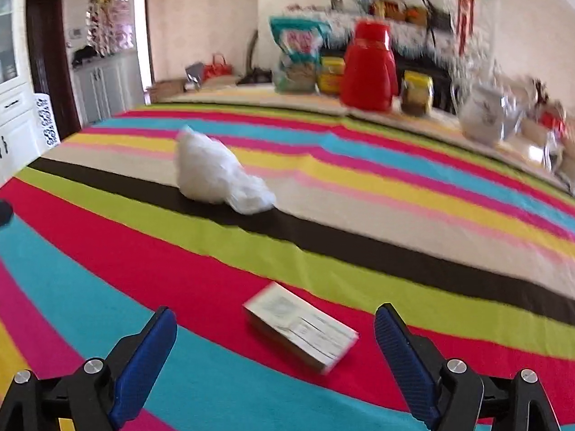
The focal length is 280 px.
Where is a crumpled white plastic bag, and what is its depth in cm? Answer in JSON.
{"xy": [220, 177], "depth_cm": 27.0}
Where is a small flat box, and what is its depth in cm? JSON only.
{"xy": [300, 334], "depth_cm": 16.1}
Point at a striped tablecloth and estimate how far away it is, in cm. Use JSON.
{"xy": [229, 413], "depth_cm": 13.5}
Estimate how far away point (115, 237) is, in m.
0.25
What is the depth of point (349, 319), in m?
0.19
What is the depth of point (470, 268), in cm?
21.9
